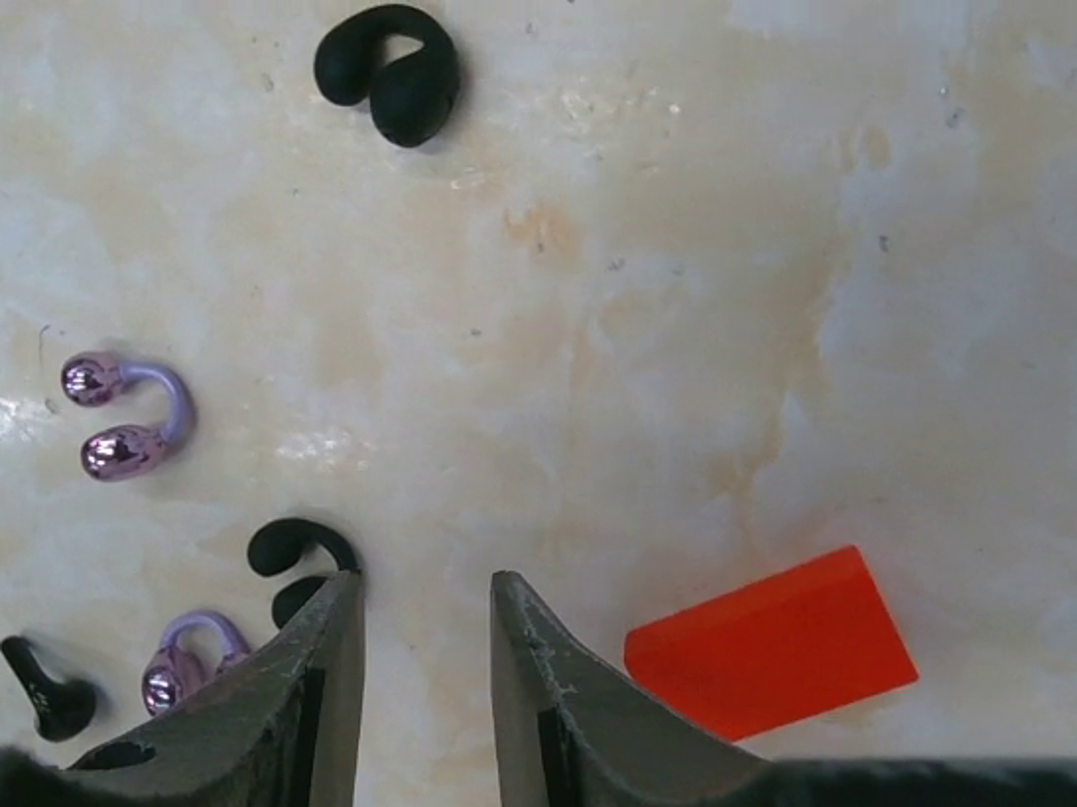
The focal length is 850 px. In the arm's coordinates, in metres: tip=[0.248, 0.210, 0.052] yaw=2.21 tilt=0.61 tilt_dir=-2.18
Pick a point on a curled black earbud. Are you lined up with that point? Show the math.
Curled black earbud: at (410, 87)
Where the gripper would land if lowered vertically: (468, 520)
Gap right in the image ≈ -0.010 m
Gap up in the image ≈ 0.086 m
Image right, in the arm's axes = (cos(yaw), sin(yaw)) = (cos(2.21), sin(2.21)) = (-0.597, 0.803)
Image up, in the arm's axes = (-sin(yaw), cos(yaw)) = (-0.803, -0.597)
Move = gap right × image right + gap up × image up = -0.010 × (-0.597, 0.803) + 0.086 × (-0.803, -0.597) = (-0.063, -0.059) m
New position = tip + move = (0.248, 0.210) + (-0.063, -0.059) = (0.185, 0.151) m
Length of the move = √((-0.063)² + (-0.059)²) = 0.086 m
Lined up (within 0.02 m)? 0.086 ≥ 0.02, so no
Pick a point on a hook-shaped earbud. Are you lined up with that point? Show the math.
Hook-shaped earbud: at (126, 447)
Where the gripper would land if lowered vertically: (468, 520)
Gap right in the image ≈ -0.076 m
Gap up in the image ≈ 0.014 m
Image right, in the arm's axes = (cos(yaw), sin(yaw)) = (cos(2.21), sin(2.21)) = (-0.597, 0.803)
Image up, in the arm's axes = (-sin(yaw), cos(yaw)) = (-0.803, -0.597)
Move = gap right × image right + gap up × image up = -0.076 × (-0.597, 0.803) + 0.014 × (-0.803, -0.597) = (0.034, -0.069) m
New position = tip + move = (0.248, 0.210) + (0.034, -0.069) = (0.282, 0.141) m
Length of the move = √(0.034² + (-0.069)²) = 0.077 m
Lined up (within 0.02 m)? 0.077 ≥ 0.02, so no
